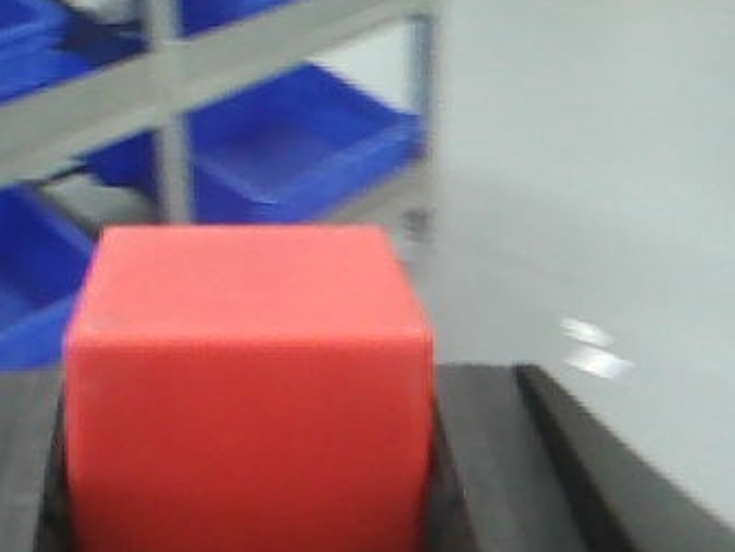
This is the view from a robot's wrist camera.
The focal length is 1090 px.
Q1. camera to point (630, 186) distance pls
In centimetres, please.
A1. 243.9 centimetres

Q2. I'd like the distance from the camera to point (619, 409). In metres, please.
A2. 1.806 metres

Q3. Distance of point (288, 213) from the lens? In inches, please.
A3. 65.7 inches

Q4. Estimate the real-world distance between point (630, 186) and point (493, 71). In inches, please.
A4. 27.5 inches

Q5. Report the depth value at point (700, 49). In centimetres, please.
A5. 314.6 centimetres

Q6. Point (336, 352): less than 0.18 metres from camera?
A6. Yes

